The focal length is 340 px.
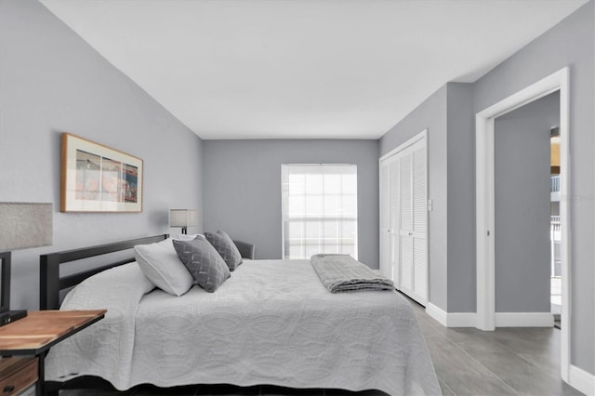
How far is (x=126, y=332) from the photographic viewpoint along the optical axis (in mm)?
2021

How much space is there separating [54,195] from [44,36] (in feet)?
3.37

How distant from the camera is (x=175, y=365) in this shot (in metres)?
2.05

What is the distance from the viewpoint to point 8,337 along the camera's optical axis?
54.9 inches

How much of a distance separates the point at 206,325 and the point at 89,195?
1436 millimetres

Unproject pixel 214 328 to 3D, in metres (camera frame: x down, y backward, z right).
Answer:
(0.81, -2.08, -0.52)

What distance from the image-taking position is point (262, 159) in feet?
20.1

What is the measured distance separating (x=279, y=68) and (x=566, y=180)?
8.01ft

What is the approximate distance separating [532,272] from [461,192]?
3.64ft

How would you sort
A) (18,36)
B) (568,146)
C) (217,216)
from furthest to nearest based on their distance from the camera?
1. (217,216)
2. (568,146)
3. (18,36)

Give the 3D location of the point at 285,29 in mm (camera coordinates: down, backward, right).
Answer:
(-1229, -2449, -85)

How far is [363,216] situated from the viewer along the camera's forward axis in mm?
6199

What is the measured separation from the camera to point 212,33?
8.13 ft

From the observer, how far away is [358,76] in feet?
10.9

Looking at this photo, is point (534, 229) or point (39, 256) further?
point (534, 229)

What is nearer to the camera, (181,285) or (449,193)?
(181,285)

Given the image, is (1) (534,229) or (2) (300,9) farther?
(1) (534,229)

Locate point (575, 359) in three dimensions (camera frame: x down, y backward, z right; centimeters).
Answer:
(110, -229, 190)

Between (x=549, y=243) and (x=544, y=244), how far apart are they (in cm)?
7

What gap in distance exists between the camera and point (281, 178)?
20.1 feet

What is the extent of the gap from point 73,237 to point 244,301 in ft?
4.52

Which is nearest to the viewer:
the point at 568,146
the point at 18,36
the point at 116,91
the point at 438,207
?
the point at 18,36

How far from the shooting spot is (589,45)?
2.20 m
